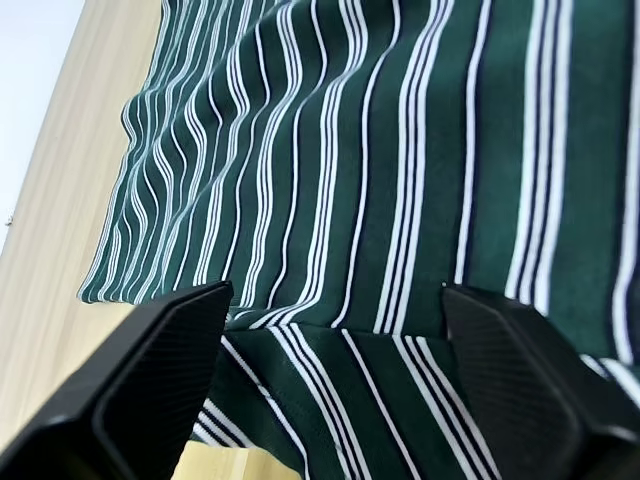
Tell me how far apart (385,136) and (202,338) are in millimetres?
92

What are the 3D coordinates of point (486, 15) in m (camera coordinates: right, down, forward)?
(0.054, -0.082, 0.101)

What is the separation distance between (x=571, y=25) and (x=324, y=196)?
91 mm

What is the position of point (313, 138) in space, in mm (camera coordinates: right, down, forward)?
(-5, -53, 133)

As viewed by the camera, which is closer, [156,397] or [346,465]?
[156,397]

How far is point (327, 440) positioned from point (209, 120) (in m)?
0.196

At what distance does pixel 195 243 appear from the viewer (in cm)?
17.9

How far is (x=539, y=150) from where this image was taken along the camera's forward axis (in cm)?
8.6

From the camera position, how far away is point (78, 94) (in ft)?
1.483

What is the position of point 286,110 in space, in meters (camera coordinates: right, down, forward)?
(-0.019, -0.075, 0.151)

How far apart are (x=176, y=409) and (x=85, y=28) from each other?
75.8cm

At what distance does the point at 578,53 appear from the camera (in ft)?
0.271

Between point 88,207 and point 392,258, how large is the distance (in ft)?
1.144

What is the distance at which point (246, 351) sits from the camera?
0.102 metres

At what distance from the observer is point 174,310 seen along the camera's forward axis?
2.70 inches

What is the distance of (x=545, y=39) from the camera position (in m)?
0.088

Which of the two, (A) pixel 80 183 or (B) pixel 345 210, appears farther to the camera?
(A) pixel 80 183

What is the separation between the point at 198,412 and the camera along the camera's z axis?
7.6cm

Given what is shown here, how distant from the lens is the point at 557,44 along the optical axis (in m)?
0.086

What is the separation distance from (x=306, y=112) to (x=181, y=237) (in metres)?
0.110

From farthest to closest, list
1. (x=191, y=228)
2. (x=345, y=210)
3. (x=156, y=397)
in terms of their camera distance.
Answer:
(x=191, y=228), (x=345, y=210), (x=156, y=397)

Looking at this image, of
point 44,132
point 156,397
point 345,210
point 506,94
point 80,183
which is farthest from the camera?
point 44,132
